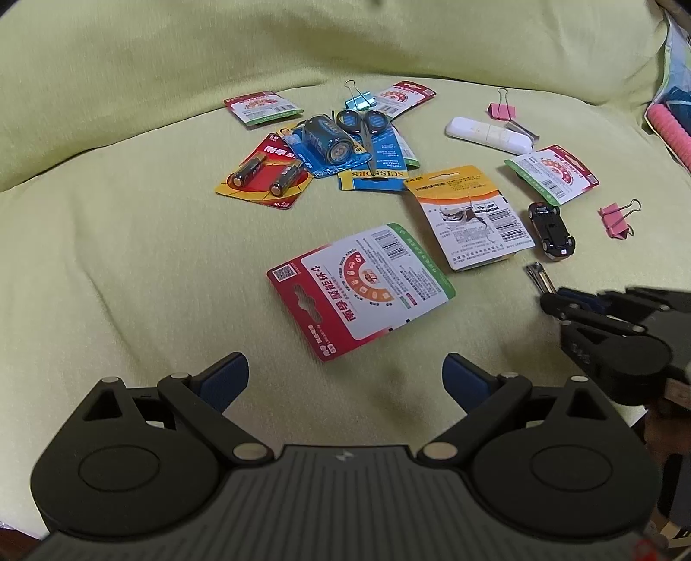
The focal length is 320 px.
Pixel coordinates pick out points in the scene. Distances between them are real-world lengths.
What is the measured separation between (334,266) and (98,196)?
1.093 feet

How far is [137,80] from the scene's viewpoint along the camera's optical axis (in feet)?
1.157

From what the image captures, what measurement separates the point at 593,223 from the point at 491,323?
0.200 meters

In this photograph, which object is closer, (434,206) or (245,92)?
(434,206)

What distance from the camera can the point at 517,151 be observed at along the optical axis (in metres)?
0.340

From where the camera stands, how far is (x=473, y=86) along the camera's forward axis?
0.504 m

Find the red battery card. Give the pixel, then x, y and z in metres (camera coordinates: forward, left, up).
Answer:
(361, 291), at (0.214, -0.007, -0.005)

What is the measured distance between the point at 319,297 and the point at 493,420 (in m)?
0.151

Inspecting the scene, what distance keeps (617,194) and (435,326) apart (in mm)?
359

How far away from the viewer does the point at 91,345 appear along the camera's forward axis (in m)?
0.192

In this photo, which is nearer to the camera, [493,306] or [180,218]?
[493,306]

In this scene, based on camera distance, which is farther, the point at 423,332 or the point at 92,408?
the point at 423,332

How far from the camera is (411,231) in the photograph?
27.0 cm

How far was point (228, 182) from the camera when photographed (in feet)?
0.968

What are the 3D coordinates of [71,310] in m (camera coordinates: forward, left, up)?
(0.208, 0.244, -0.023)

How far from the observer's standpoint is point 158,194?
300mm

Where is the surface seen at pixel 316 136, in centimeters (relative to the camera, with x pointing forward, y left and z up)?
(31.3, 3.5, 15.3)

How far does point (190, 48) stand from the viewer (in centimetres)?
35.0
